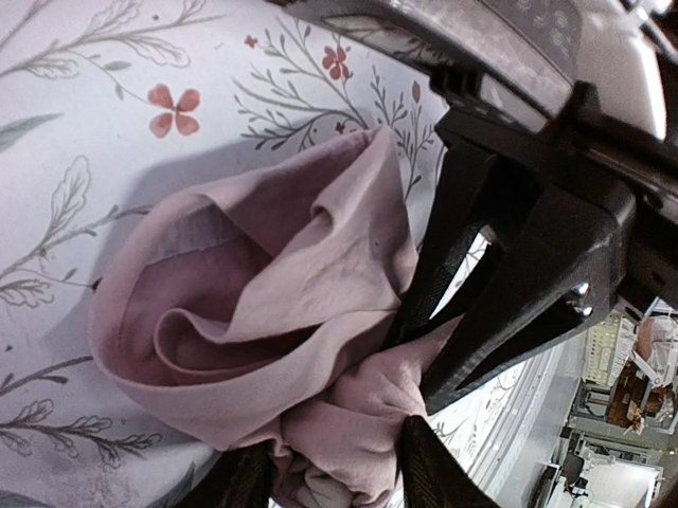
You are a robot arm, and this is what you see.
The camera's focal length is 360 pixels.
**How far off is point x=346, y=285 from the underwear seen at x=285, y=318?**
21 mm.

**How far off is point x=311, y=398 from point x=339, y=461?**
19 mm.

**How far off is point x=184, y=134 from point x=168, y=429?**
72 mm.

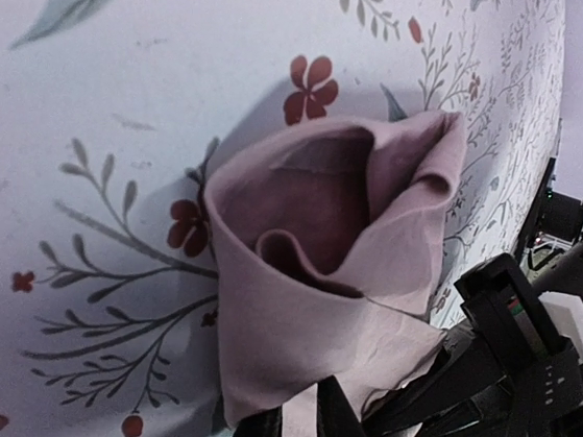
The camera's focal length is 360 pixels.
**How far off is the underwear seen at x=322, y=276 from point x=568, y=291?**
120 mm.

**How far off is point x=569, y=178 from point x=404, y=382?**
684 mm.

**How far off is point x=296, y=432 from point x=552, y=395?**
76 mm.

